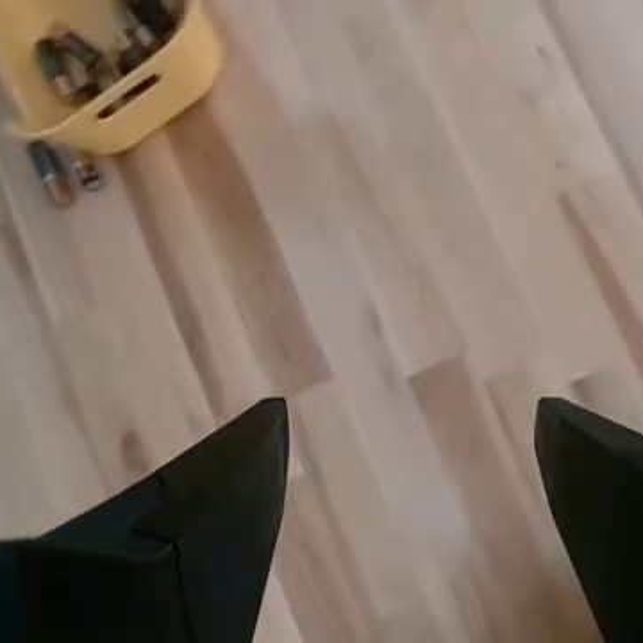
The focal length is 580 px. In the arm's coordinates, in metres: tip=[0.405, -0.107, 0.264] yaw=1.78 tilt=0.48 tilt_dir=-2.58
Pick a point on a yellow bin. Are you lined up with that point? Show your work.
Yellow bin: pixel (179, 86)
Going straight down, the gripper lands at: (457, 387)
Gap right in the picture: about -0.176 m
Gap up in the picture: about 0.194 m
Picture right, in the arm's axes = (cos(yaw), sin(yaw)) = (cos(1.78), sin(1.78)) = (-0.208, 0.978)
Picture up, in the arm's axes = (-sin(yaw), cos(yaw)) = (-0.978, -0.208)
Move = gap right * picture right + gap up * picture up = -0.176 * (-0.208, 0.978) + 0.194 * (-0.978, -0.208) = (-0.153, -0.212) m
Goal = tip + move = (0.405, -0.107) + (-0.153, -0.212) = (0.252, -0.319) m
Length of the move = sqrt((-0.153)^2 + (-0.212)^2) = 0.261 m
Lined up (within 0.02 m)? 0.261 >= 0.02, so no
